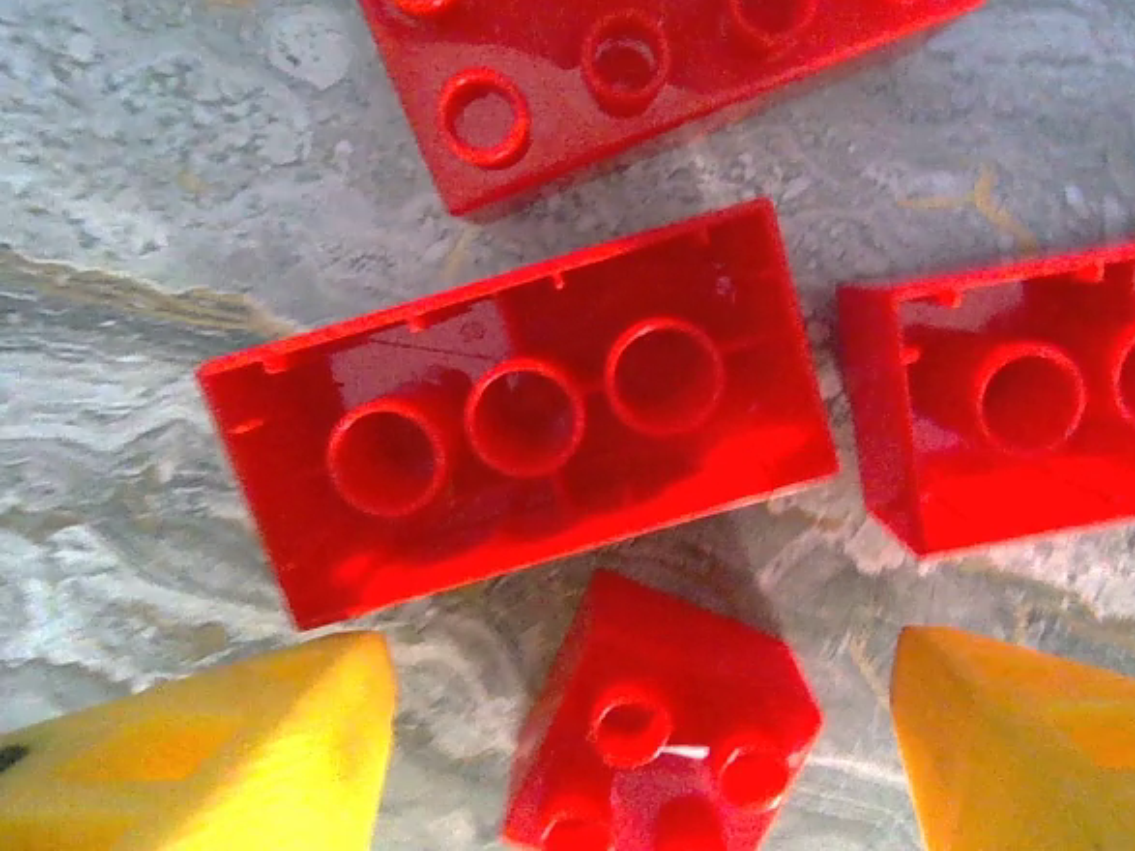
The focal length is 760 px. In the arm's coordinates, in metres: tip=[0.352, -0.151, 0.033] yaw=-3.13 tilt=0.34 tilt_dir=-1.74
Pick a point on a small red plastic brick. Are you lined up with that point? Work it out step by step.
Small red plastic brick: at (1047, 395)
Going straight down, the gripper lands at: (638, 673)
Gap right in the image ≈ 0.048 m
Gap up in the image ≈ 0.034 m
Image right, in the arm's axes = (cos(yaw), sin(yaw)) = (cos(-3.13), sin(-3.13)) = (-1.000, -0.012)
Image up, in the arm's axes = (-sin(yaw), cos(yaw)) = (0.012, -1.000)
Move = gap right × image right + gap up × image up = 0.048 × (-1.000, -0.012) + 0.034 × (0.012, -1.000) = (-0.048, -0.035) m
New position = tip + move = (0.352, -0.151) + (-0.048, -0.035) = (0.304, -0.186) m
Length of the move = √((-0.048)² + (-0.035)²) = 0.059 m
Lined up (within 0.02 m)? 0.059 ≥ 0.02, so no
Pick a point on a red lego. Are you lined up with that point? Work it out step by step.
Red lego: at (611, 391)
Going straight down, the gripper lands at: (638, 673)
Gap right in the image ≈ -0.003 m
Gap up in the image ≈ 0.035 m
Image right, in the arm's axes = (cos(yaw), sin(yaw)) = (cos(-3.13), sin(-3.13)) = (-1.000, -0.012)
Image up, in the arm's axes = (-sin(yaw), cos(yaw)) = (0.012, -1.000)
Move = gap right × image right + gap up × image up = -0.003 × (-1.000, -0.012) + 0.035 × (0.012, -1.000) = (0.003, -0.035) m
New position = tip + move = (0.352, -0.151) + (0.003, -0.035) = (0.355, -0.186) m
Length of the move = √(0.003² + (-0.035)²) = 0.035 m
Lined up (within 0.02 m)? 0.035 ≥ 0.02, so no
